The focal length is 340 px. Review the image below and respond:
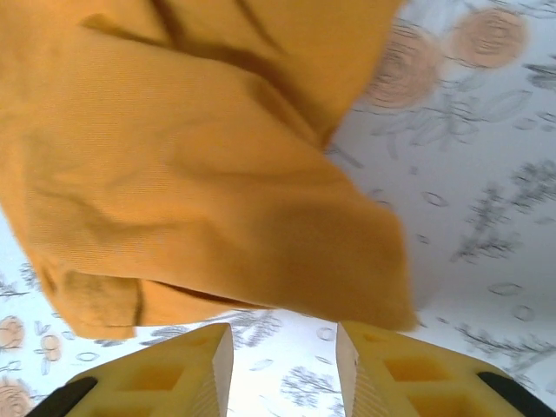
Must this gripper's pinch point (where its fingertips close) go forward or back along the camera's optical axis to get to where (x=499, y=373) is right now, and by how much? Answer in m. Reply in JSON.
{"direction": "back", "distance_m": 0.030}

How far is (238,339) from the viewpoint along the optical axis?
15.5 centimetres

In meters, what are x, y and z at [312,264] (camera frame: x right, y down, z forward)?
(0.011, 0.019, 0.117)

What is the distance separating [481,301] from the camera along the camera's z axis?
0.452 feet

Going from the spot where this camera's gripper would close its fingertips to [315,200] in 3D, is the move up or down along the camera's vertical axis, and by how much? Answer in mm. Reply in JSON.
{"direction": "up", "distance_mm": 38}

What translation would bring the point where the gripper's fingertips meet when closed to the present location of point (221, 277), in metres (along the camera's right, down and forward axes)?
(-0.021, -0.012, 0.023)

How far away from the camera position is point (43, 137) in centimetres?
13.3

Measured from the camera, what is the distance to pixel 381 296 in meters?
0.122

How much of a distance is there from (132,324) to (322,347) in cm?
8.6

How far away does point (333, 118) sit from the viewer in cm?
14.4

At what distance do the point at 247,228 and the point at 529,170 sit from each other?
0.385 ft

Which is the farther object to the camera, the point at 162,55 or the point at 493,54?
the point at 493,54

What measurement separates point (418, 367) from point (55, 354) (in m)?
0.182

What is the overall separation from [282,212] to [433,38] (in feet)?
0.348

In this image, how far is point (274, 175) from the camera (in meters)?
0.115

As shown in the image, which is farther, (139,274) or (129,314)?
(129,314)

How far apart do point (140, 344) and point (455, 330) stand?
14.4 centimetres

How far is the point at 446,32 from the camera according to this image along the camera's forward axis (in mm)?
146

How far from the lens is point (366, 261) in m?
0.120

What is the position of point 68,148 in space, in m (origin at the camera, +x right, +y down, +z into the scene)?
(-0.081, -0.023, 0.128)

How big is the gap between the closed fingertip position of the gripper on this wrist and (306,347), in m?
0.063

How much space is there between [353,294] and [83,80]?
0.128 meters

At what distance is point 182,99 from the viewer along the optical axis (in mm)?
117

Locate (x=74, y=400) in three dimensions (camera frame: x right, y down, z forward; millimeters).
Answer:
(-35, 33, 57)
